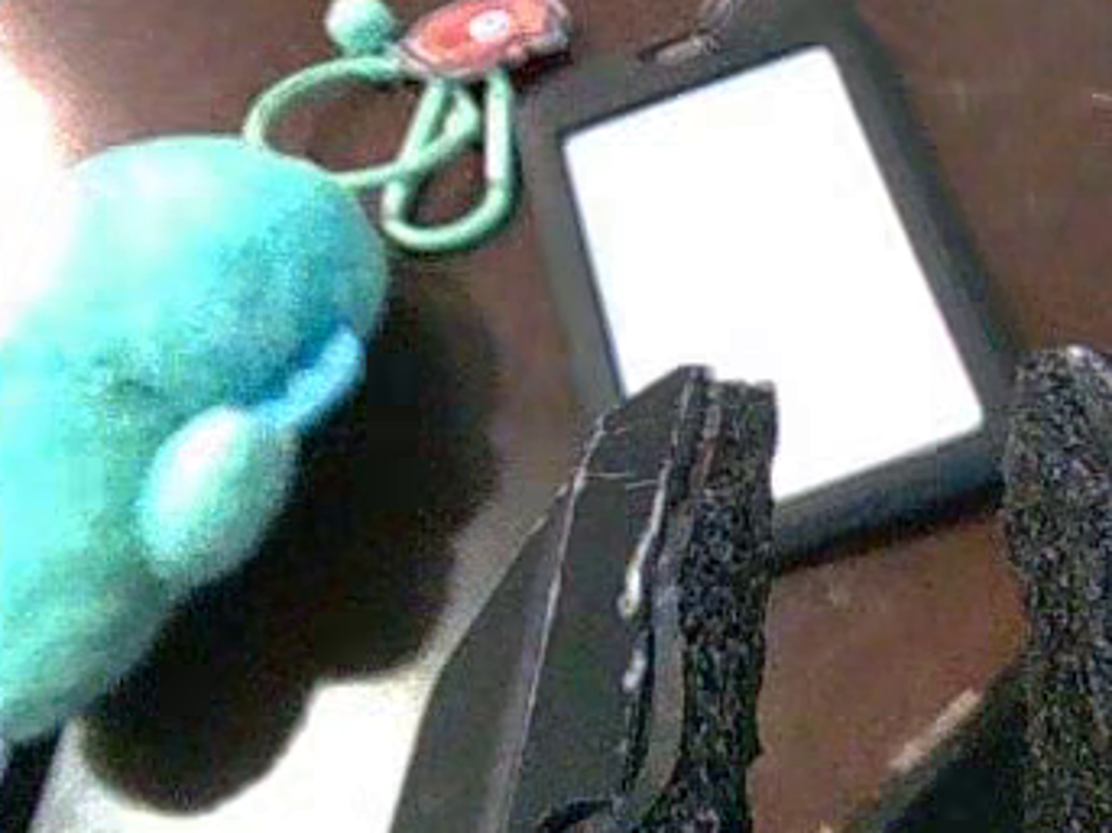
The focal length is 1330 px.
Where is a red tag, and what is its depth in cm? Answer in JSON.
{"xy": [510, 24], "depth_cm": 25.0}
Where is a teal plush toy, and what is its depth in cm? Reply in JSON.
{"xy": [63, 445], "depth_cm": 16.4}
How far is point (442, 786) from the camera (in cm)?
7.0
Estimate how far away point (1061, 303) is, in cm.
20.3
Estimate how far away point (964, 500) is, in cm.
18.5
